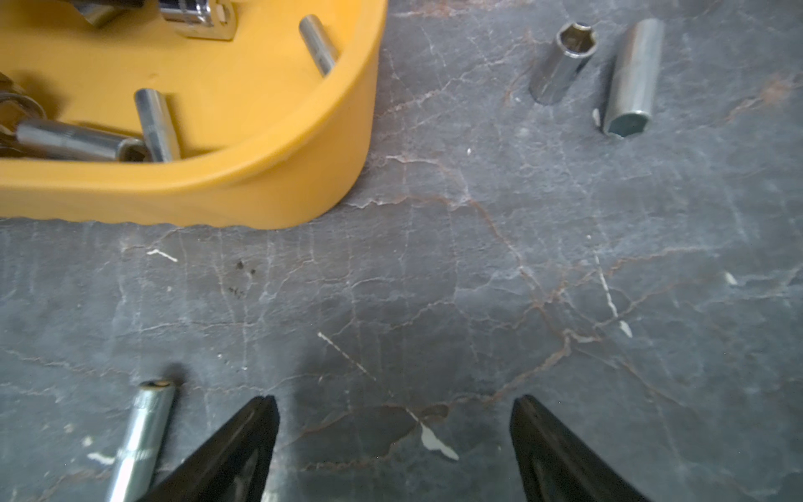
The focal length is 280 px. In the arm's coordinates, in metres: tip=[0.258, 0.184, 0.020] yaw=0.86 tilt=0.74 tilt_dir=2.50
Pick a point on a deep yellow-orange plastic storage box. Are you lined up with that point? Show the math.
Deep yellow-orange plastic storage box: at (260, 82)
Where the gripper would land, going straight down: (396, 401)
Offset right in the image: about -0.067 m
Offset up in the image: about 0.134 m
Image right, in the arm's axes = (cos(yaw), sin(yaw)) = (cos(0.86), sin(0.86)) = (0.652, 0.758)
Image up, in the arm's axes = (-sin(yaw), cos(yaw)) = (-0.758, 0.652)
Move = offset right * image right + offset up * image up = -0.067 * (0.652, 0.758) + 0.134 * (-0.758, 0.652) = (-0.145, 0.037) m
Goal = tip + move = (0.258, 0.184) + (-0.145, 0.037) = (0.113, 0.221) m
Distance to move = sqrt((-0.145)^2 + 0.037^2) = 0.150 m
Lined up (within 0.02 m)? 0.150 >= 0.02, so no
